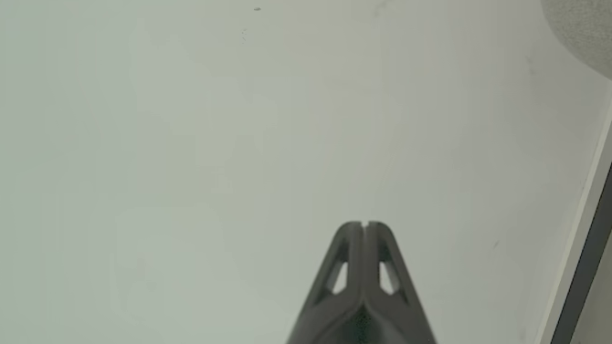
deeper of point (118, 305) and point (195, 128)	Point (118, 305)
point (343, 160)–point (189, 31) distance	271 millimetres
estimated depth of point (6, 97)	670 millimetres
